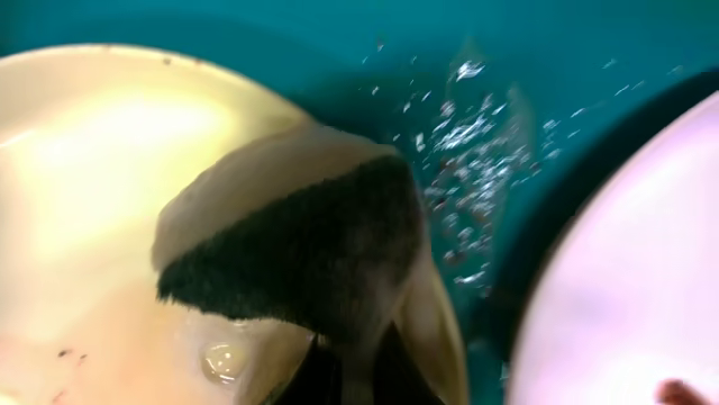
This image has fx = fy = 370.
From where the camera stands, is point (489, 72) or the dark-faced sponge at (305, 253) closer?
the dark-faced sponge at (305, 253)
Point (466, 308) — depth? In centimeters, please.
10.6 cm
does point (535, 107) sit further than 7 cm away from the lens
yes
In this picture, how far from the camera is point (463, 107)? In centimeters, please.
10.0 cm
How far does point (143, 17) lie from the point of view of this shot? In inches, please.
4.1 in
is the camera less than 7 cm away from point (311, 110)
no
